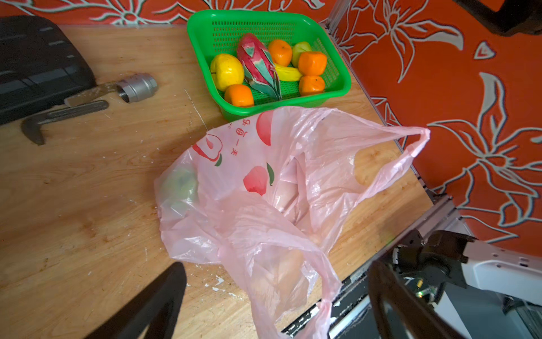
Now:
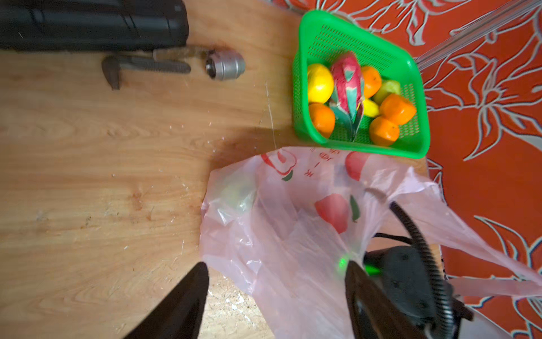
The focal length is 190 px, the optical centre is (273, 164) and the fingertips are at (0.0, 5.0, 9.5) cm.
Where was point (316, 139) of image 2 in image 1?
[240, 116]
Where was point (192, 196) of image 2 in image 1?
[143, 207]
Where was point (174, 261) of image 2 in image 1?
[141, 269]
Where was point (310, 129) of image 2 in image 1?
[229, 109]
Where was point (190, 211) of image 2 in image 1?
[144, 220]
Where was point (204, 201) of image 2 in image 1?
[156, 206]
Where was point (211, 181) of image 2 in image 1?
[156, 188]
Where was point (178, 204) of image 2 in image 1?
[131, 218]
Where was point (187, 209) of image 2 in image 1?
[141, 220]
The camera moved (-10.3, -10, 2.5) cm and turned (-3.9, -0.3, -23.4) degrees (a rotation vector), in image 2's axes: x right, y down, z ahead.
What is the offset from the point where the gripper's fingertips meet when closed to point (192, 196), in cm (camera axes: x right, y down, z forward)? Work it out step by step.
In image 1: (143, 207)
Lens distortion: small
With the camera's turn undone = (143, 207) rotated by (3.9, 0.3, 23.4) degrees = (141, 140)
Shift in y = 140 - 196 = -56 px
Pixels from centre = 140 - 164 = -24 px
Depth = (focal length × move down - pixels from centre × move ahead) / shift = (190 × (-10) - (-24) × 2.5) / (-56) = (-1900 - (-60)) / (-56) = -1840 / (-56) = 32.9 cm
Right of the camera ≈ -14.1 cm
Down from the camera ≈ 5.3 cm
Offset = (right, down, depth) - fingertips = (-14.1, 5.3, 32.9) - (0.0, 5.0, 9.5) = (-14.1, 0.3, 23.4) cm
Between the fingers? no
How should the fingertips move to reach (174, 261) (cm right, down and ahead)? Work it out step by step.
In image 1: (141, 269)
Lens distortion: small
With the camera's turn undone = (141, 269) rotated by (3.9, 0.3, 23.4) degrees = (118, 194)
Shift in y = 194 - 261 = -67 px
Pixels from centre = 194 - 164 = 30 px
Depth = (focal length × move down - pixels from centre × move ahead) / shift = (190 × (-10) - 30 × 2.5) / (-67) = (-1900 - 75) / (-67) = -1975 / (-67) = 29.5 cm
Right of the camera ≈ -15.5 cm
Down from the camera ≈ 14.2 cm
Offset = (right, down, depth) - fingertips = (-15.5, 14.2, 29.5) - (0.0, 5.0, 9.5) = (-15.5, 9.2, 20.0) cm
Between the fingers? no
